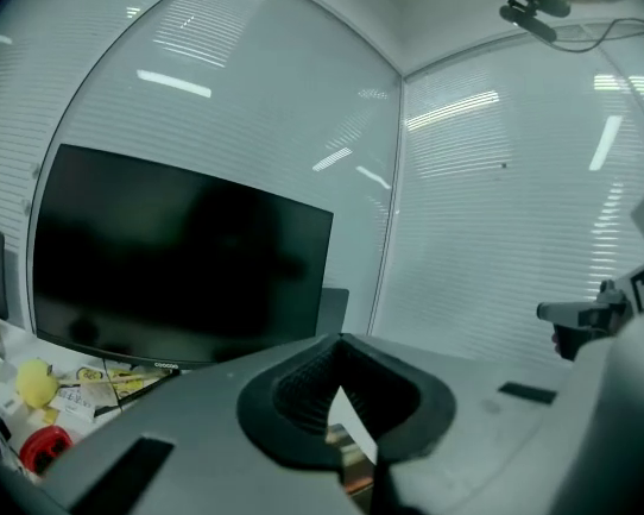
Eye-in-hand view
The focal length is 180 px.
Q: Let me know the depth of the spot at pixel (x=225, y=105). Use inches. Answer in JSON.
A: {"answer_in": 15.5}
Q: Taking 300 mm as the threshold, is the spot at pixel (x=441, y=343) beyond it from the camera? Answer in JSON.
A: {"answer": true}
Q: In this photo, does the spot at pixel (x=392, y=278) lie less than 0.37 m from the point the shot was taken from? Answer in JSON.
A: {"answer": false}
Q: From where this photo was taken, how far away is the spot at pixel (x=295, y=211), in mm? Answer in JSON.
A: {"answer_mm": 378}
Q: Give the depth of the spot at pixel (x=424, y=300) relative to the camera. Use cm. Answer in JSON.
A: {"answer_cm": 66.4}
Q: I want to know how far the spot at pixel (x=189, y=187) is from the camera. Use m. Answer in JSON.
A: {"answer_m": 0.267}
